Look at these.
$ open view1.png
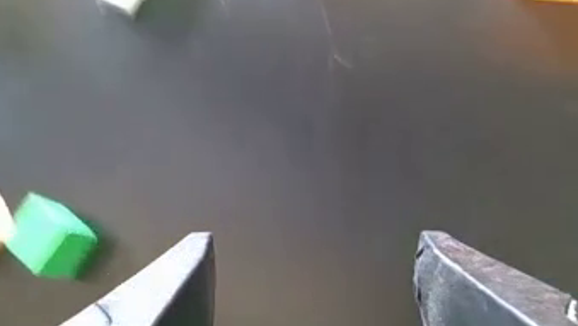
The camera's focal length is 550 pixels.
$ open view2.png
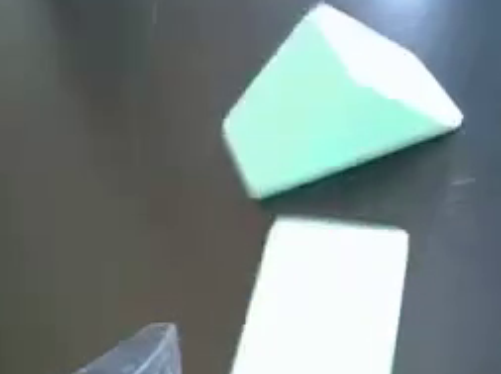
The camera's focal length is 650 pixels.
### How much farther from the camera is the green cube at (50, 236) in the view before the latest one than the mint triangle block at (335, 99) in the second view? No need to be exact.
141 mm.

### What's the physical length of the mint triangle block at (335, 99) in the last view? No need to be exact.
58 mm.

